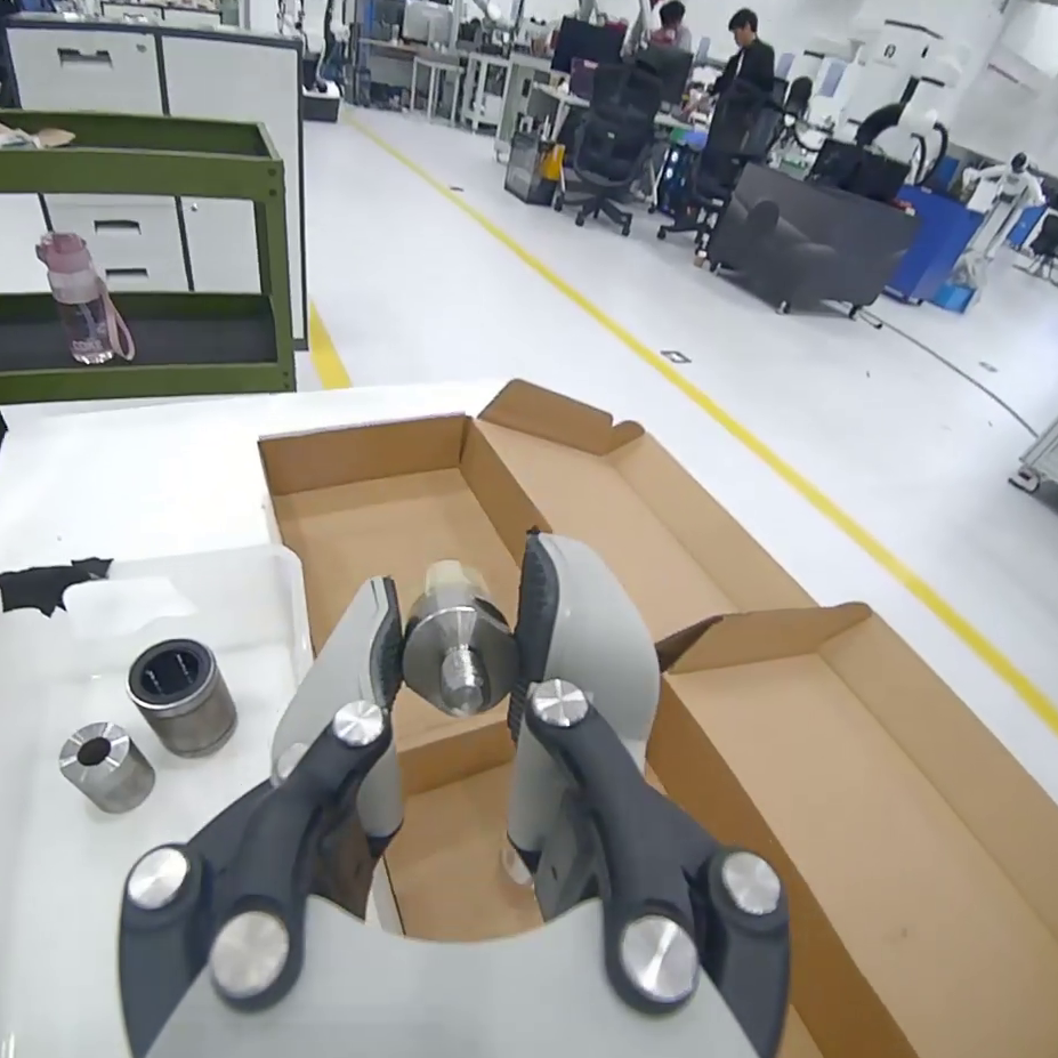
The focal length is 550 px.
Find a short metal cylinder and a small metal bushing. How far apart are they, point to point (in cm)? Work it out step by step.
Short metal cylinder: at (104, 764), depth ≈ 30.5 cm
Small metal bushing: at (185, 713), depth ≈ 32.3 cm
Difference in the image plane ≈ 4.6 cm
Depth difference = 32.3 − 30.5 = 1.8 cm
Distance = √(difference in the image plane² + depth difference²) = √(4.6² + 1.8²) = 4.9 cm
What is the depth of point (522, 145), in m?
3.773
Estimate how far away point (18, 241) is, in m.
2.162
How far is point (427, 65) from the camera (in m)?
4.622
